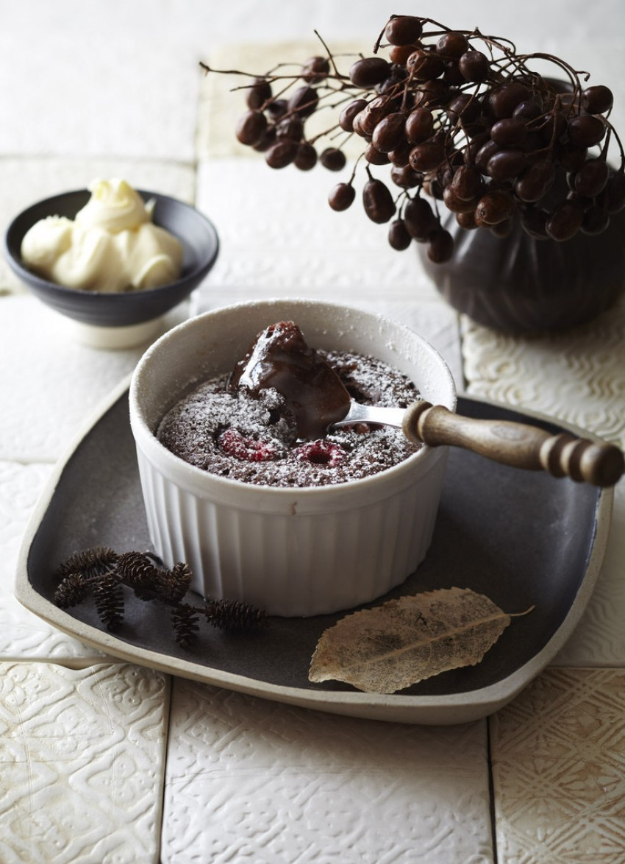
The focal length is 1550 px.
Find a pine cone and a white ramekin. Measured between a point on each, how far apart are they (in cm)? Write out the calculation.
Pine cone: at (109, 601), depth ≈ 44.7 cm
White ramekin: at (279, 520), depth ≈ 43.7 cm
Gap across the image ≈ 5.5 cm
Depth gap = 44.7 - 43.7 = 1.0 cm
Straight-line distance = sqrt(gap across the image^2 + depth gap^2) = sqrt(5.5^2 + 1.0^2) = 5.6 cm
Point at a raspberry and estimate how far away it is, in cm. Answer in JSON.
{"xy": [245, 447], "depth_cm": 45.8}
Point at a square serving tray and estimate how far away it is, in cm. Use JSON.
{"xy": [274, 661], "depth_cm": 44.3}
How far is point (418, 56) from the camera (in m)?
0.440
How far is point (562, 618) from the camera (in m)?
0.452
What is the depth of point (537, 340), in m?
0.600
